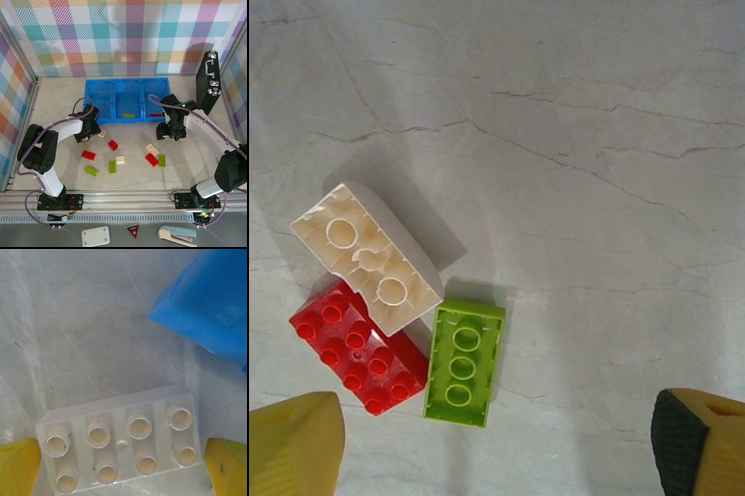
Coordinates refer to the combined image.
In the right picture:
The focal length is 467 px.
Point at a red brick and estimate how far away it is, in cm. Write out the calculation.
Position in the image: (360, 352)
Endpoints: (317, 294), (409, 397)
Span in pixels = √((409 - 317)² + (397 - 294)²) = 138 px
True span ≈ 6.4 cm
Distance = focal length · true span / span in pixels = 467 · 6.4 / 138 = 21.7 cm
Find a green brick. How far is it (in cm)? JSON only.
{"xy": [463, 362], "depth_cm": 22.5}
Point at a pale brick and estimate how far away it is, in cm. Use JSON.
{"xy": [366, 257], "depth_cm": 19.6}
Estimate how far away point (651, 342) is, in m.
0.224
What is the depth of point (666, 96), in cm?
18.6
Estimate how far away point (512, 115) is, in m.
0.193
